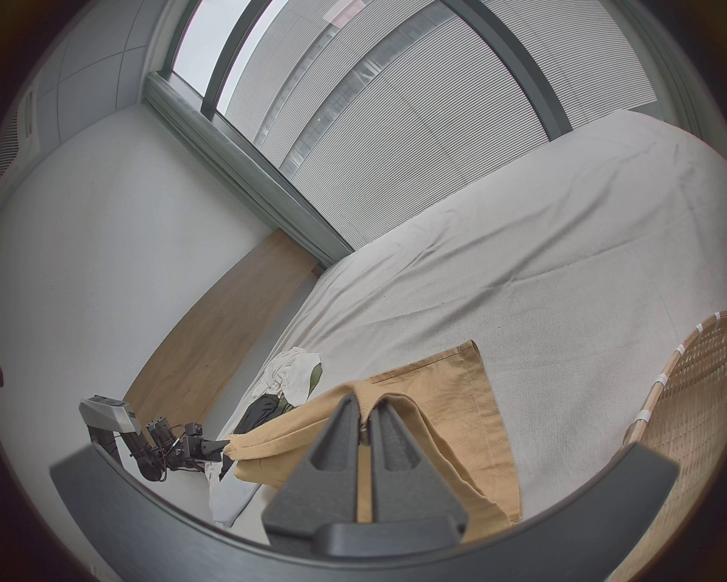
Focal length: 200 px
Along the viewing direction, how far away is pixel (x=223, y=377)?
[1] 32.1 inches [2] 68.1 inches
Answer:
1
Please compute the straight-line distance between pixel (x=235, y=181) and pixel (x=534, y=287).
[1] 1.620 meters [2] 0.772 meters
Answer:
1
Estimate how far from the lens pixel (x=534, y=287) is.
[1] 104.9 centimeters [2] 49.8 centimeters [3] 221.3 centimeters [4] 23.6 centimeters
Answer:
4
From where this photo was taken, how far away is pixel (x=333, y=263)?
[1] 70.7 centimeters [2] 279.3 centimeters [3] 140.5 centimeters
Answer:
3
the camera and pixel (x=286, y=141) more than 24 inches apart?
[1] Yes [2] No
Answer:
1
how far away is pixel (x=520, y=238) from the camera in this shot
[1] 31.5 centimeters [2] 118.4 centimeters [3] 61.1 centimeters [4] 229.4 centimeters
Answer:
1
